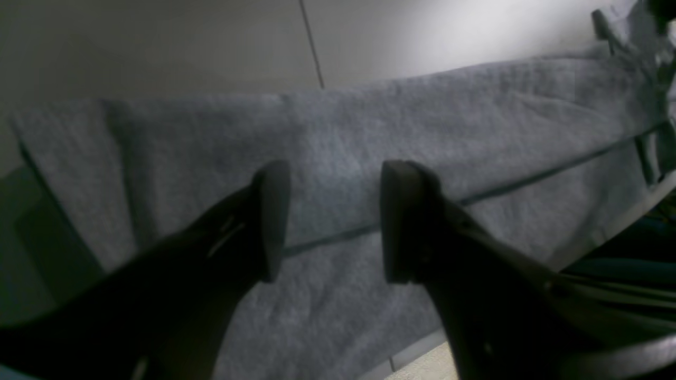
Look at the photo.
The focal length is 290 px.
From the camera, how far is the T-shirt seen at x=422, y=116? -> Looks like 17.4cm.
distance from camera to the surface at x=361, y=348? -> It's about 16.4cm away.
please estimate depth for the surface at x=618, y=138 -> Estimated at 26.5cm.
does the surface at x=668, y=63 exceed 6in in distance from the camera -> Yes
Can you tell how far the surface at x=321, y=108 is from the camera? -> Depth: 14.8cm.
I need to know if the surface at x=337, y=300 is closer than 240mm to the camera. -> Yes
